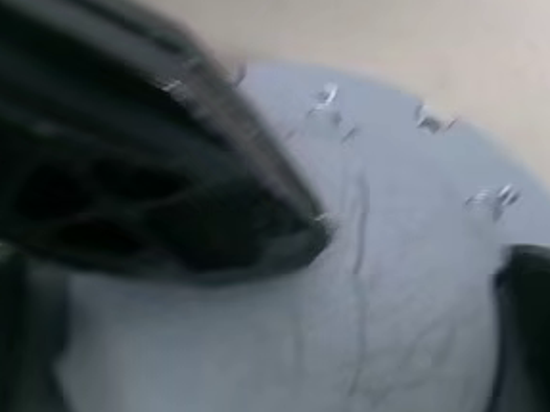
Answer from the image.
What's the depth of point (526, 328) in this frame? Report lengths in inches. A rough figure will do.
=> Roughly 4 in.
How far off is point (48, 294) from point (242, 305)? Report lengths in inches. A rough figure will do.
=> Straight line: 1 in.
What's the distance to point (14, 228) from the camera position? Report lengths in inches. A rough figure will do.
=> I'd estimate 3 in.
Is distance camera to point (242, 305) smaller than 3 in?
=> No.
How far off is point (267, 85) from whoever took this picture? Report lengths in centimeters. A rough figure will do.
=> It's roughly 11 cm from the lens.
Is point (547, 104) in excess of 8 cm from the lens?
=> Yes.
